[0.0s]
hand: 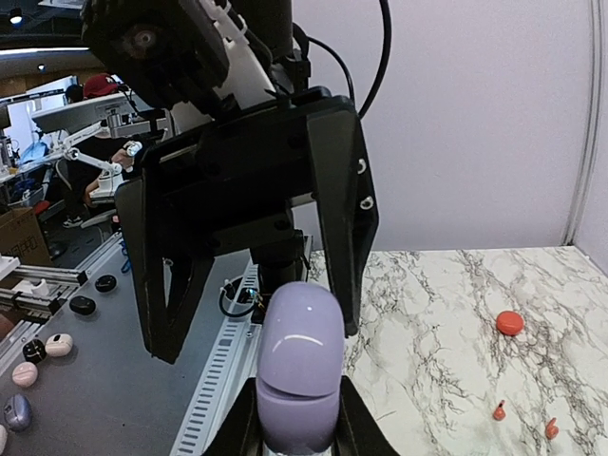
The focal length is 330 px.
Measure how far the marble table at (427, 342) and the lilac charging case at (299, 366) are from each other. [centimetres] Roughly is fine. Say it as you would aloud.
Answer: forty-five centimetres
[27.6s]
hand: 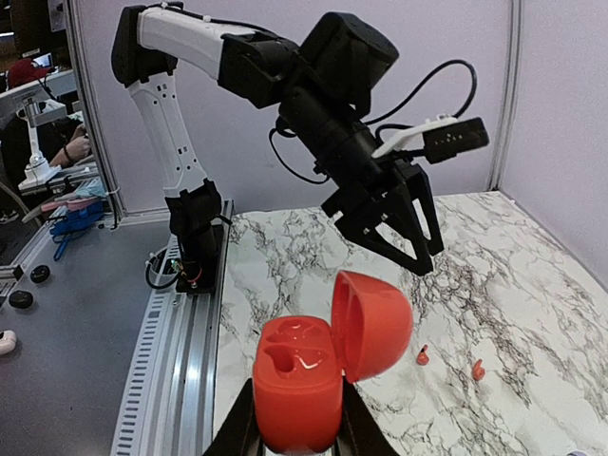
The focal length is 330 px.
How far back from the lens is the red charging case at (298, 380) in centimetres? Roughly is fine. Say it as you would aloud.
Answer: seven centimetres
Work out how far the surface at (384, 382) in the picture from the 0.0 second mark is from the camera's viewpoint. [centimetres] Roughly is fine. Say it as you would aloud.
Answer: thirty-nine centimetres
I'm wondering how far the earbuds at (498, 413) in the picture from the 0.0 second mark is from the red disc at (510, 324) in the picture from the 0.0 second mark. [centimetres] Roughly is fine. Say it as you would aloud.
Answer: seventeen centimetres
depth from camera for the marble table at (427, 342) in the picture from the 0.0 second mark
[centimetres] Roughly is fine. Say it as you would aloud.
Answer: forty-five centimetres
